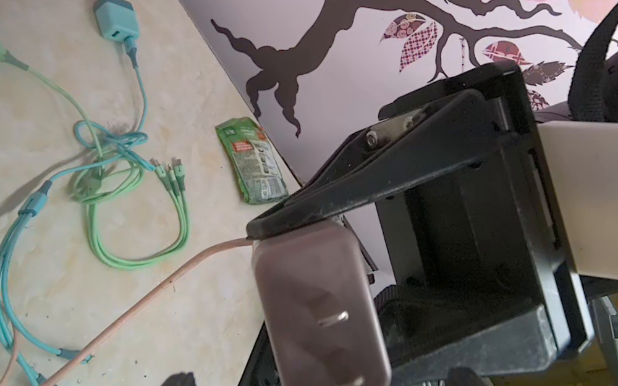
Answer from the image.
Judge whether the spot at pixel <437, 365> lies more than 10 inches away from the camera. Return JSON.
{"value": false}
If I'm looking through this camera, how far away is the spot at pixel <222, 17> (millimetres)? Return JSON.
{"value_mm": 723}
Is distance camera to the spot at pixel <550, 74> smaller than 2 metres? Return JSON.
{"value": true}
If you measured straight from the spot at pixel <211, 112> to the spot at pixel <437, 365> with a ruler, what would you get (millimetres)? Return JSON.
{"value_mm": 563}
